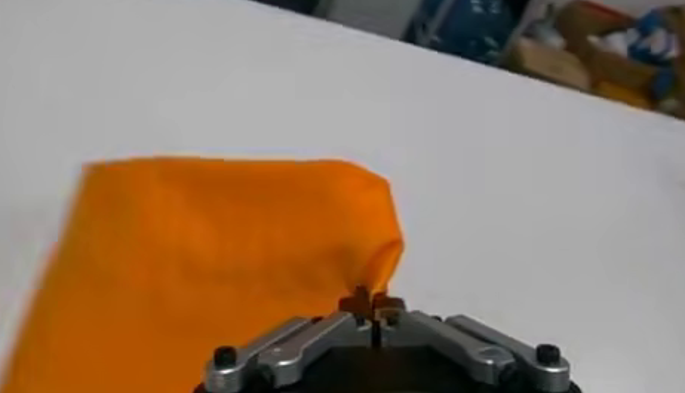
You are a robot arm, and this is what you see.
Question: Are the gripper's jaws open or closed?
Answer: Closed, pinching the cloth.

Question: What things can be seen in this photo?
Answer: An orange cloth, a gripper, a white table, and background clutter including a brown box and something blue.

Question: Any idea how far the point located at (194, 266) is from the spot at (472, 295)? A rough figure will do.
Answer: 245 mm

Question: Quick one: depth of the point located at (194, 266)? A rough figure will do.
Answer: 292 mm

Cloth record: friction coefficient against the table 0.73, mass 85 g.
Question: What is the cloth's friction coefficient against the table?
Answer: 0.73

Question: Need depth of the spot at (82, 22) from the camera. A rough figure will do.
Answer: 463 mm

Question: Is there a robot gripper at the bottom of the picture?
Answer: Yes, there is.

